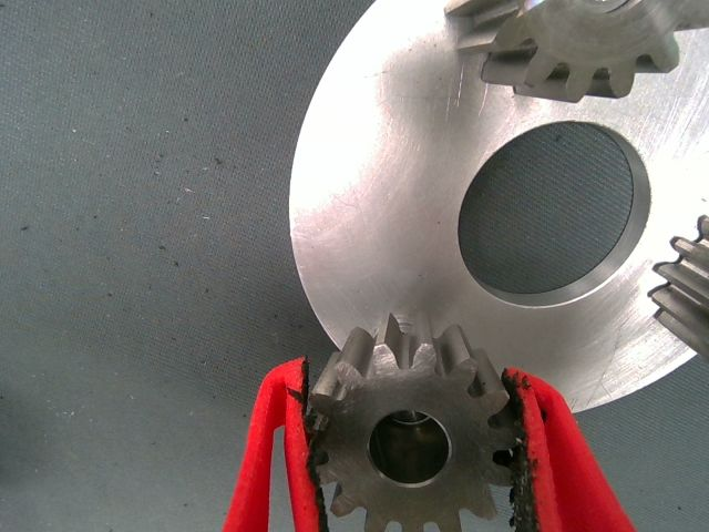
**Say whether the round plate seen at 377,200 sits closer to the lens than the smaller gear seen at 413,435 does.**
no

